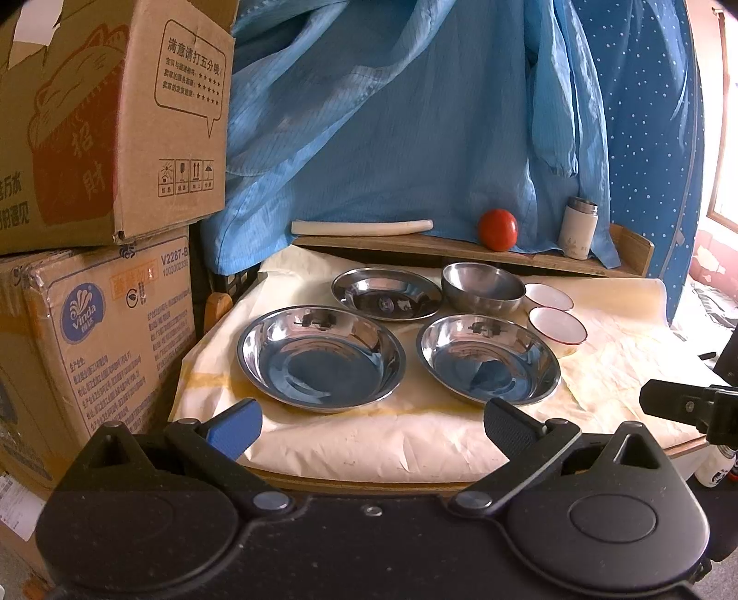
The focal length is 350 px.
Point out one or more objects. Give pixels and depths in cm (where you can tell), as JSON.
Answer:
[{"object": "steel bowl", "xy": [482, 286]}, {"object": "smaller back plate", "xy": [386, 293], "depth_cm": 54.4}]

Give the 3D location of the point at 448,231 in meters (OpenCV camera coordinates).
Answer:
(0.142, -0.156, 0.602)

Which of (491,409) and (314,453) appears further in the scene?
(314,453)

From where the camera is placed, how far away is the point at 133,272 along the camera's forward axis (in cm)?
24.6

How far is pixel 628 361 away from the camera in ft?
1.353

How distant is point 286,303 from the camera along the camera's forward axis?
470mm

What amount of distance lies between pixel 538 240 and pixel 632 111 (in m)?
0.365

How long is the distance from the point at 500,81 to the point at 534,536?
61.0cm

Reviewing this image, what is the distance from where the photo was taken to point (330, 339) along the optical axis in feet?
1.272

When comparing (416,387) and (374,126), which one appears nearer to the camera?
(416,387)

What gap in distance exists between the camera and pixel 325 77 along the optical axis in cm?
34.5

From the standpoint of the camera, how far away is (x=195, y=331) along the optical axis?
378 mm

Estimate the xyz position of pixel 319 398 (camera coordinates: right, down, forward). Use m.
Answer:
(-0.047, 0.076, 0.318)

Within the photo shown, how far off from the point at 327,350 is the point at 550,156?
0.440 m

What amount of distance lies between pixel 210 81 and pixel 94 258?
194 millimetres

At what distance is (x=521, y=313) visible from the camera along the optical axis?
49.7 cm

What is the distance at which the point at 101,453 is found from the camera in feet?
0.225

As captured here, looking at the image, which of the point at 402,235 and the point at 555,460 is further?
the point at 402,235
